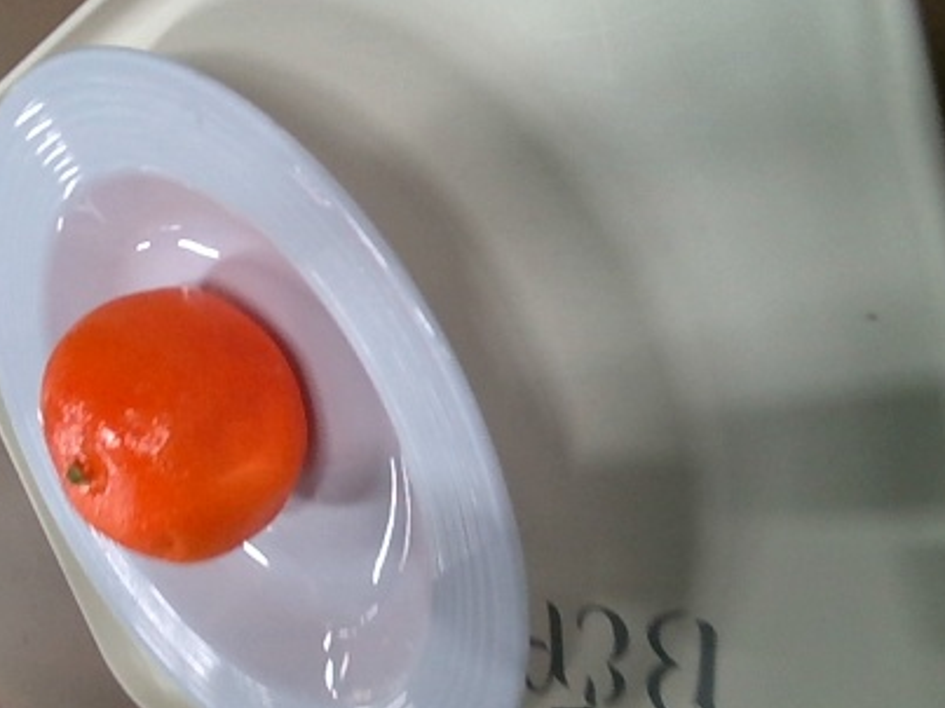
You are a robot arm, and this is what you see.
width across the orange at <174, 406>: 6.5 cm
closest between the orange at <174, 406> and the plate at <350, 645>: The orange
